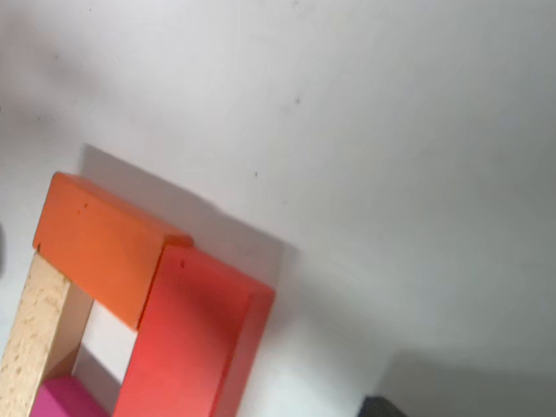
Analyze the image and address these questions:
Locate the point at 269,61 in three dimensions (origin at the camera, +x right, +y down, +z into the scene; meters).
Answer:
(-0.003, -0.040, 0.131)

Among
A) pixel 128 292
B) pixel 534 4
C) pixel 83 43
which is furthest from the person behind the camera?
pixel 83 43

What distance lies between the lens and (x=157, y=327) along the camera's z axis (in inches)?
4.84

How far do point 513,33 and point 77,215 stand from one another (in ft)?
0.408

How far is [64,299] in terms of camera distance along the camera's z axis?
142mm

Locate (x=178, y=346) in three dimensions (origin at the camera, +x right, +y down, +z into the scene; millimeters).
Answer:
(-27, 35, 120)

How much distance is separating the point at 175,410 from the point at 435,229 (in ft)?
0.248

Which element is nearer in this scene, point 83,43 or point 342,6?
point 342,6

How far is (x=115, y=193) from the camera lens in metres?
0.153

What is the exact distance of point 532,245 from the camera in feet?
0.349

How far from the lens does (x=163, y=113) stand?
0.146 m

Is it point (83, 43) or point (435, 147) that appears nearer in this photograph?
point (435, 147)

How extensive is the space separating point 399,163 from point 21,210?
0.153 m

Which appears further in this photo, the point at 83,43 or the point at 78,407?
the point at 83,43

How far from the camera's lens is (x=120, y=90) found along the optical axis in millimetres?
156

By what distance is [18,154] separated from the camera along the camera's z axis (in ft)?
0.594

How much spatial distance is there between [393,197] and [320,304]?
30 mm

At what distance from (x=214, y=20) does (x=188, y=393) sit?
0.342 feet

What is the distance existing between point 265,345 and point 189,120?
0.067 meters

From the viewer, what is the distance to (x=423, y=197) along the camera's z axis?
0.114 meters

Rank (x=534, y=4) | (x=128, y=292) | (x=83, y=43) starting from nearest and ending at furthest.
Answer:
(x=534, y=4), (x=128, y=292), (x=83, y=43)

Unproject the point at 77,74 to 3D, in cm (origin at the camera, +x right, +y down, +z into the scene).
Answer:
(-8.3, -5.2, 16.7)

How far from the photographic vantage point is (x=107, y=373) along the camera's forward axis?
150mm
